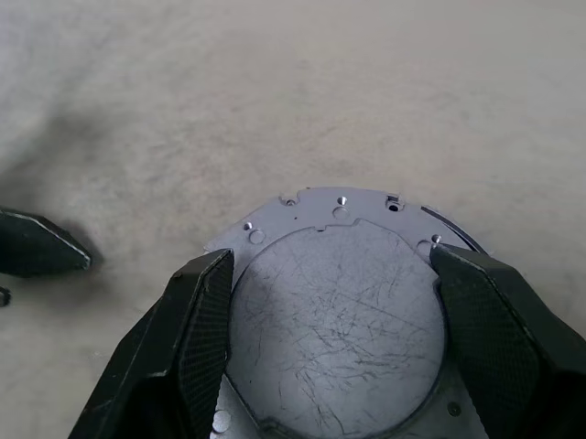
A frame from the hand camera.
Question: What's the z-distance of the lid at (334,320) from the camera?
Answer: 9.3 cm.

Question: What's the z-distance of the spot at pixel (443,193) from the camera?
Answer: 14.6 cm.

Question: What's the z-distance of the spot at pixel (149,27) from the camera?
Answer: 24.8 cm.

Question: What's the z-distance of the spot at pixel (181,380) from the camera?
Answer: 5.9 cm.

Question: What's the z-distance of the spot at pixel (196,136) from the camera?
Answer: 18.7 cm.

